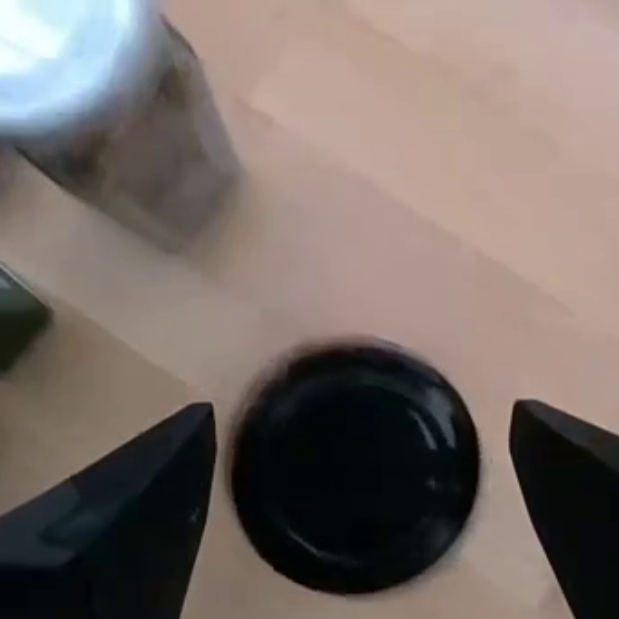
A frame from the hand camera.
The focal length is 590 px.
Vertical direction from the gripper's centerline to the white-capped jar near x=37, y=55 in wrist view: up
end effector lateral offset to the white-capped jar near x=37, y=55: 6.2 cm left
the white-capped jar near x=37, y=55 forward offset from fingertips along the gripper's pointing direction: 2.4 cm
